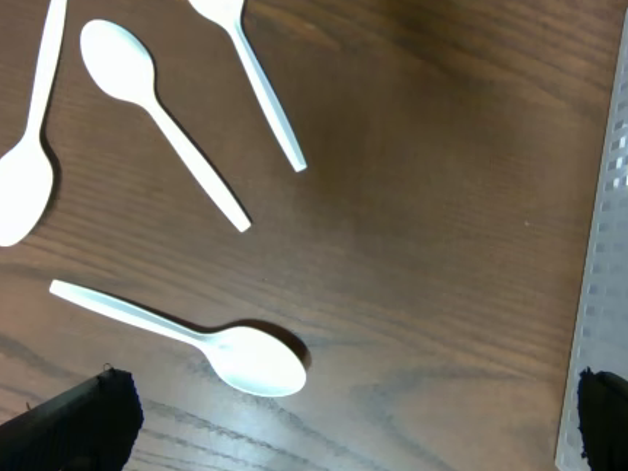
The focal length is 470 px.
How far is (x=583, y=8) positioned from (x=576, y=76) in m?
0.05

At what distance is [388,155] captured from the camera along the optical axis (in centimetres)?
30.4

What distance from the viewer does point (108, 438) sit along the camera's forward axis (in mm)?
90

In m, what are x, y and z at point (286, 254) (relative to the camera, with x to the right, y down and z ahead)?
(-0.017, 0.012, 0.302)

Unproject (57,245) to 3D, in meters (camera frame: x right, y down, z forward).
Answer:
(-0.157, 0.006, 0.304)

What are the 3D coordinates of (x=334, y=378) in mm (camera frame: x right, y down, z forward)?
(13, 90, 298)

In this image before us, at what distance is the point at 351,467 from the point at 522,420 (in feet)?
0.37

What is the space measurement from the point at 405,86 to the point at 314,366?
0.622 ft

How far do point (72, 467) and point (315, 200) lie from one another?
23.0cm

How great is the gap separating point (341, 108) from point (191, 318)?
6.42 inches

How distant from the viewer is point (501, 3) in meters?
0.31

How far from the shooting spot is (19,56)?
0.31 m

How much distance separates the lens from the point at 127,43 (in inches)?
12.11

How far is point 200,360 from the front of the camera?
0.30 m

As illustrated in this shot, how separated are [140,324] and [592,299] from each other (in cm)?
28.1

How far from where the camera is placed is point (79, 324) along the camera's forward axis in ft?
0.99

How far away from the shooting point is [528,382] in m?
0.30

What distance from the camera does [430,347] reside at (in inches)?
11.75
